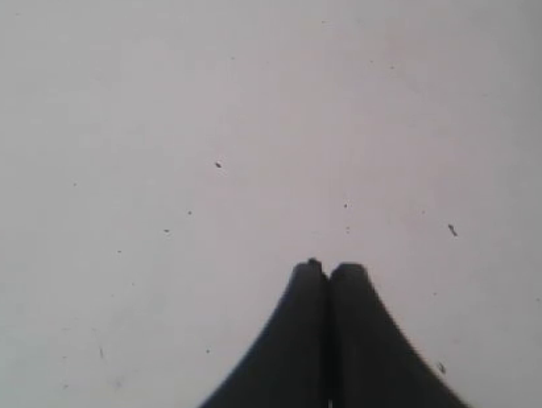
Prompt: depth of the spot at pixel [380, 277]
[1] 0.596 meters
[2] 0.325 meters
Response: [2]

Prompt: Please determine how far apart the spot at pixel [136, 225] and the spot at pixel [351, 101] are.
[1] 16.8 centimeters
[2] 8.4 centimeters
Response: [1]

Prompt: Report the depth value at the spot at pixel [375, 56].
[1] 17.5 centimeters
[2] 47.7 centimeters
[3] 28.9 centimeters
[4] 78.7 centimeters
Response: [2]

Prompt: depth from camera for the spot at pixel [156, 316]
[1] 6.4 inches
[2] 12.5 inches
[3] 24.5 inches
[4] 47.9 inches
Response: [2]

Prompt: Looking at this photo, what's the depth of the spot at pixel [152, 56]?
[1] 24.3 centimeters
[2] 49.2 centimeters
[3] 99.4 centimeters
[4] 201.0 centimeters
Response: [2]

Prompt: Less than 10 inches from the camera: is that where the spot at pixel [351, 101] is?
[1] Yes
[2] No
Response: [2]

